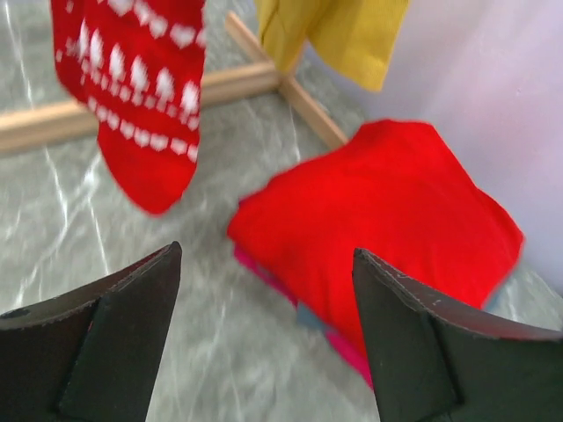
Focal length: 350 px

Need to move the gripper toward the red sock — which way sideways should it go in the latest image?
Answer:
left
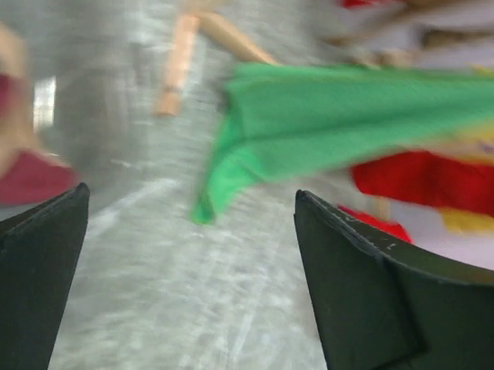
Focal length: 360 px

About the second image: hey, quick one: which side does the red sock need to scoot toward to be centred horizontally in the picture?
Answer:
left
